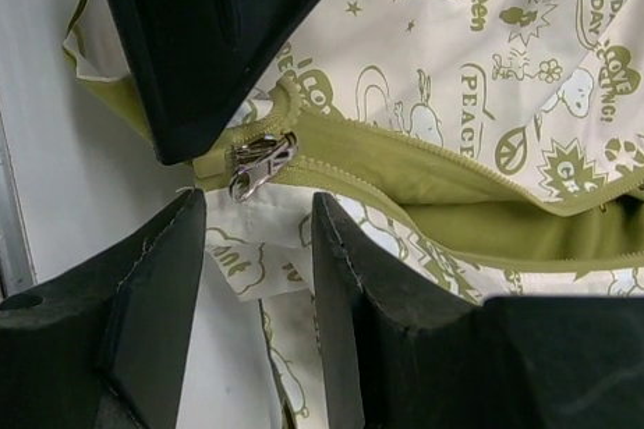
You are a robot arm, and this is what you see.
what's the forward distance to the zipper slider from the fingertips along the gripper's axis
Answer in inches.
0.3 inches
